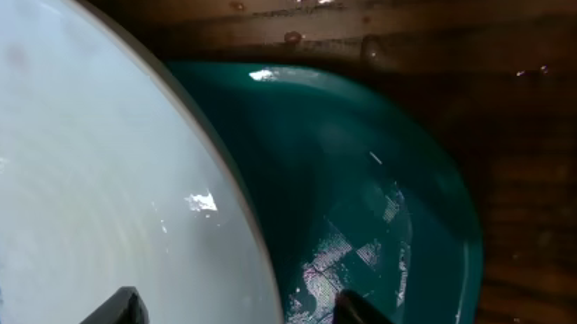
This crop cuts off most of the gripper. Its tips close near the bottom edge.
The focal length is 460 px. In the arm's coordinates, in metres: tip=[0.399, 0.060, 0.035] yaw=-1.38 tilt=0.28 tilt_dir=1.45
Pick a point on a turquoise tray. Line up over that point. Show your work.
Turquoise tray: pixel (356, 188)
Going straight down, the gripper lands at: (272, 222)
Gap right in the image: about 0.023 m
Gap up in the image: about 0.013 m
Image right, in the arm's axes = (cos(yaw), sin(yaw)) = (cos(-1.38), sin(-1.38)) = (0.190, -0.982)
Image up, in the arm's axes = (-sin(yaw), cos(yaw)) = (0.982, 0.190)
Move = gap right * image right + gap up * image up = 0.023 * (0.190, -0.982) + 0.013 * (0.982, 0.190) = (0.017, -0.020) m
Target = tip + move = (0.399, 0.060) + (0.017, -0.020) = (0.416, 0.040) m
Distance to move = sqrt(0.017^2 + (-0.020)^2) = 0.026 m
Lined up already (within 0.02 m)? 0.026 >= 0.02, so no
